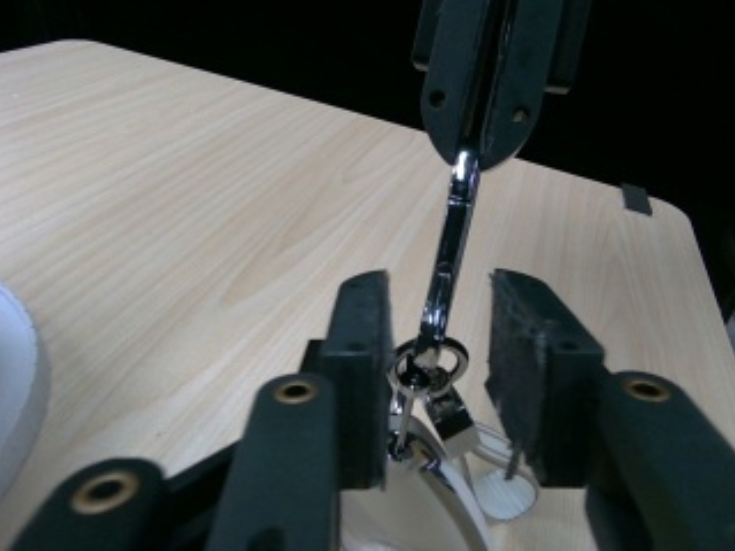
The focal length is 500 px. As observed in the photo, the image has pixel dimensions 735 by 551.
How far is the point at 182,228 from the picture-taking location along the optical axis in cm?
28.3

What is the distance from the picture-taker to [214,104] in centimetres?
41.3

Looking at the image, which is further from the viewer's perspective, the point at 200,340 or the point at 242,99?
the point at 242,99

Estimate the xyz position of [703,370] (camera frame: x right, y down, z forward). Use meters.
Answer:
(0.174, 0.049, 0.245)

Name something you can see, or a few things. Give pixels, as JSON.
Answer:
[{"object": "small ring", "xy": [428, 366]}, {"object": "shiny metal clasp", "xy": [446, 246]}]

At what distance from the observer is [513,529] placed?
0.562 feet

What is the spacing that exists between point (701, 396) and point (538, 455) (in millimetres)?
205

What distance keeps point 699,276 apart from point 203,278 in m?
0.306

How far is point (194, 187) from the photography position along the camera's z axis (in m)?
0.317

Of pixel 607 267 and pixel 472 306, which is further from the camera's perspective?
pixel 607 267

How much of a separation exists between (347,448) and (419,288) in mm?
193

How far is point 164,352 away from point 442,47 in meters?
0.173

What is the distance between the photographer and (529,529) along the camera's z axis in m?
0.172

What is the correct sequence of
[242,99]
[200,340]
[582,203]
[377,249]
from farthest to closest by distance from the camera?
[242,99], [582,203], [377,249], [200,340]

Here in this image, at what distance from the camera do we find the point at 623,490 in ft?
0.209

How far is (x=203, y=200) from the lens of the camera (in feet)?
1.006

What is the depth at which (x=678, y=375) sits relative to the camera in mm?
240

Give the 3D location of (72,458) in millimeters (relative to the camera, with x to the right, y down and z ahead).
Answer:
(-100, 62, 175)
